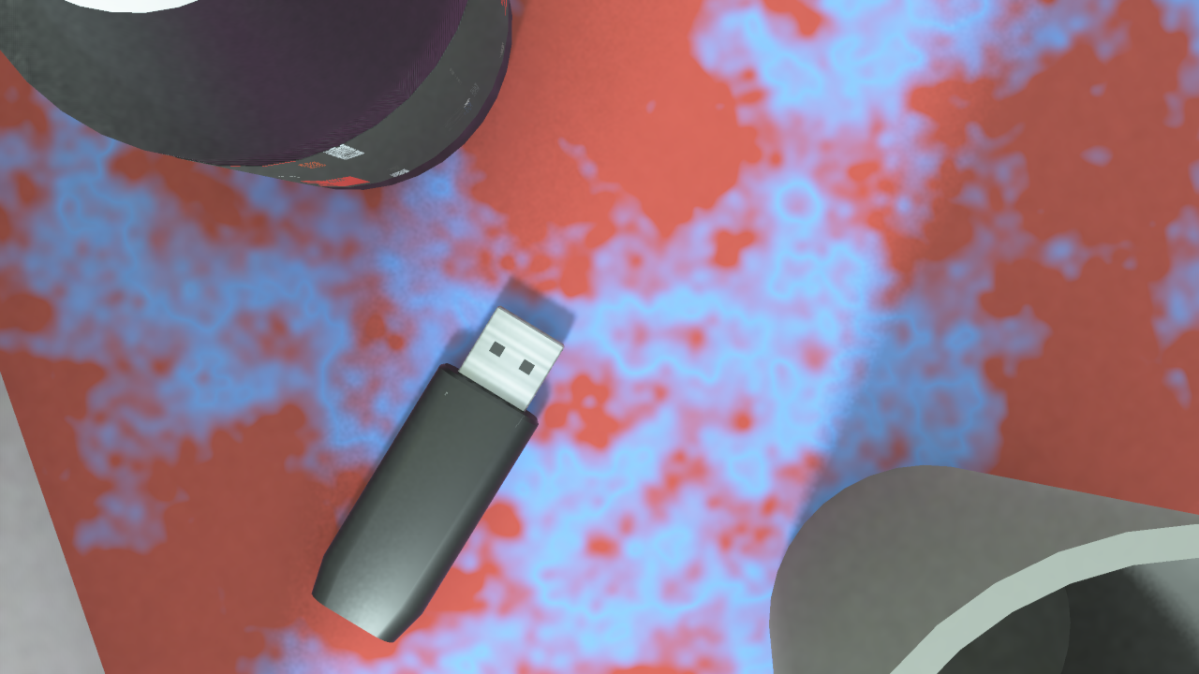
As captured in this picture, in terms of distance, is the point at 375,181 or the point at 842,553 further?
the point at 375,181

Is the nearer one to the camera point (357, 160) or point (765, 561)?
point (357, 160)

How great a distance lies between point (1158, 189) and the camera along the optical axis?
249 mm

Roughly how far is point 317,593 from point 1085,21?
149 millimetres

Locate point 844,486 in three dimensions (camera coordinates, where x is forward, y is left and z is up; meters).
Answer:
(0.251, -0.039, -0.024)

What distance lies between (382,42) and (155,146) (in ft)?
0.081

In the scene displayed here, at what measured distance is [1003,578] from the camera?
0.139 m

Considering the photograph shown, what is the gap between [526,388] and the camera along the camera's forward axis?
24.2cm

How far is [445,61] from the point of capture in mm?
171

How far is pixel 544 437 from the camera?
0.250 metres

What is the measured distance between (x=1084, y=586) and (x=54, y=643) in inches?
6.09

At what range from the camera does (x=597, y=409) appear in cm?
25.0

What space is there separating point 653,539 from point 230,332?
0.243 ft

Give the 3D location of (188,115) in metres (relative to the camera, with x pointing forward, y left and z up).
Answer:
(0.147, 0.038, 0.021)

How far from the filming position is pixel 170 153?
0.154 m

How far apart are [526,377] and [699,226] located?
0.036 m

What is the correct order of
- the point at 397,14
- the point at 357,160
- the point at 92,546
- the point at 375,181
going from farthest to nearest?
the point at 92,546
the point at 375,181
the point at 357,160
the point at 397,14

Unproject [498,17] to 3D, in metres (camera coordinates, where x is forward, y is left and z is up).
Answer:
(0.209, 0.013, 0.042)

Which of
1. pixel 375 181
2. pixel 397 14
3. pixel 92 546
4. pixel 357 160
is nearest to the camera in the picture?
pixel 397 14

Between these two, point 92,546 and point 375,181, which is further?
point 92,546

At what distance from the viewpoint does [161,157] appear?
247mm

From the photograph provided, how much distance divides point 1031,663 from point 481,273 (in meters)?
0.106

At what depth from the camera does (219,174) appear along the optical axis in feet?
0.810
